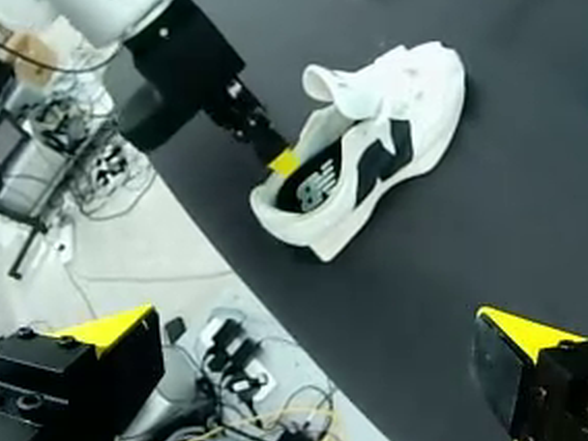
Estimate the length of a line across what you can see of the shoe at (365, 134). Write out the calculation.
Physical span: about 24.2 cm
Edge pixels: (314, 254), (403, 47)
Span in pixels = sqrt((403 - 314)^2 + (254 - 47)^2) = 225 px
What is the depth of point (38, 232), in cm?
185.5
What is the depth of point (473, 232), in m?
0.44
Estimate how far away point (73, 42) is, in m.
2.51
